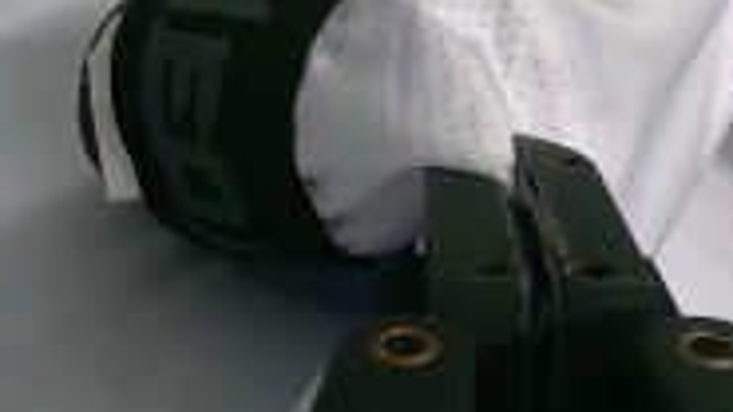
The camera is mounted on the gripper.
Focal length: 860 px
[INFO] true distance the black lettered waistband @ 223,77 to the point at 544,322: 6 cm
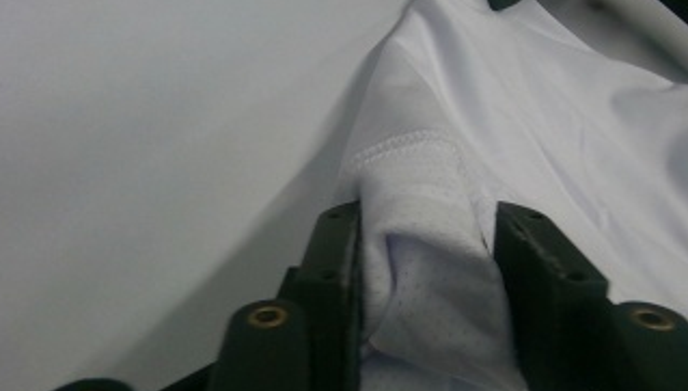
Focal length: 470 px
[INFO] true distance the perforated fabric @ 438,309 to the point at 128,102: 9 cm
